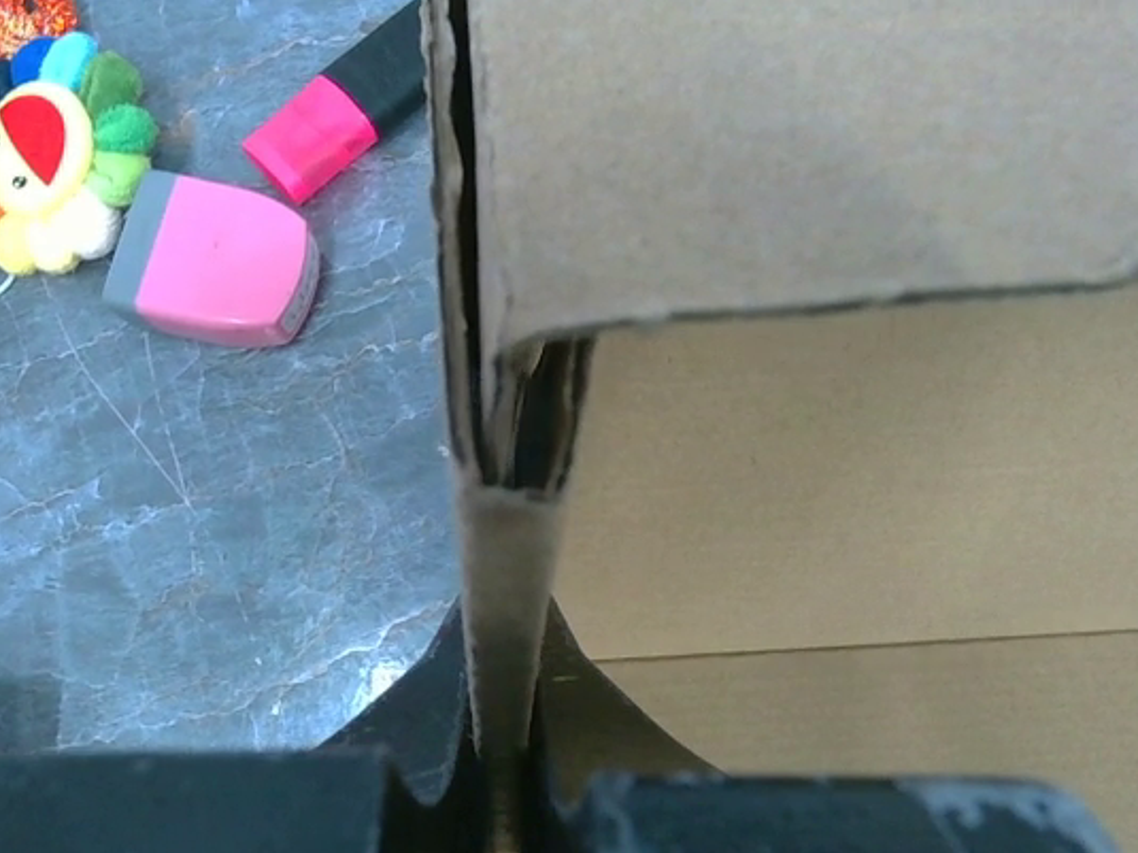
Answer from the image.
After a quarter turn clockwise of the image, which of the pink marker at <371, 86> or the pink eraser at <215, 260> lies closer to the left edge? the pink eraser
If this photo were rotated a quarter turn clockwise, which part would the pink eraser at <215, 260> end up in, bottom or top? top
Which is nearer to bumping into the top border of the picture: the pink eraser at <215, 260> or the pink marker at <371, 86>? the pink marker
